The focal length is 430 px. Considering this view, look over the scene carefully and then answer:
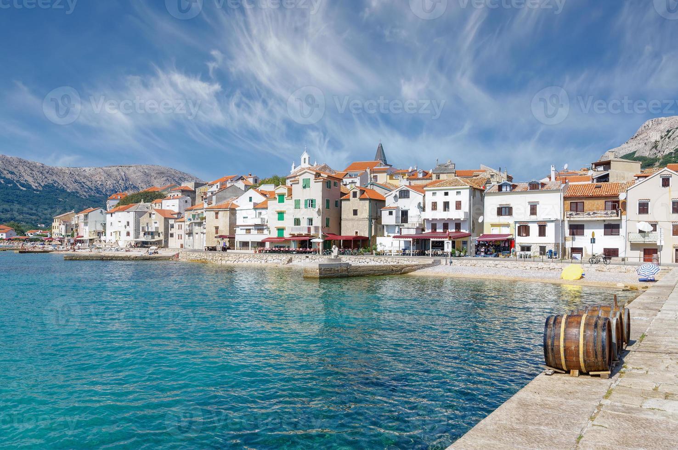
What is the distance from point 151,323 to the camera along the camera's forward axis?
67.5 ft

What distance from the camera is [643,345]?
444 inches

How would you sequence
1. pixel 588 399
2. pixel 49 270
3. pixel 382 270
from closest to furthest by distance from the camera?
1. pixel 588 399
2. pixel 382 270
3. pixel 49 270

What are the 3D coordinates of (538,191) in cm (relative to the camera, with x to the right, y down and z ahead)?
(2380, -397, 5156)

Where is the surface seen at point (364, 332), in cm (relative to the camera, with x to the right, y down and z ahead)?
(105, 450, 1814)

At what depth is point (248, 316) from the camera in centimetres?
2202

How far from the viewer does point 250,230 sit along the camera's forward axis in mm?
74125

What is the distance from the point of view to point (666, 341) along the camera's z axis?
37.8 feet

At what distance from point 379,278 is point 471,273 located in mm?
8497

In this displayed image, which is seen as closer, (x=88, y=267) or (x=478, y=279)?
(x=478, y=279)

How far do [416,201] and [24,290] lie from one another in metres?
45.2

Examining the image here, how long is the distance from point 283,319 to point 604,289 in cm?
2438

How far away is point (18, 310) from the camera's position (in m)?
24.9

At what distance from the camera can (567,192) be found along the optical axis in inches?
1997

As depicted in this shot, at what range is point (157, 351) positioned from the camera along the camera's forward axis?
1542 centimetres

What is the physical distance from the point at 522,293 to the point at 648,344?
736 inches

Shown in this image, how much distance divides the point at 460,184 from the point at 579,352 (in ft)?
160

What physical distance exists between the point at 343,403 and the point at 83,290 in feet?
102

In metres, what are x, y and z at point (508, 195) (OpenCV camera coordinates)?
(21.12, -3.63, 53.81)

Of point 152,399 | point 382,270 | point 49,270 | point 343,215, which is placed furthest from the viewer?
point 343,215

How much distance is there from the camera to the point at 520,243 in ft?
170

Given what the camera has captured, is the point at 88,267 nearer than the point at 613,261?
No

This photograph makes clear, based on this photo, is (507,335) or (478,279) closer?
(507,335)
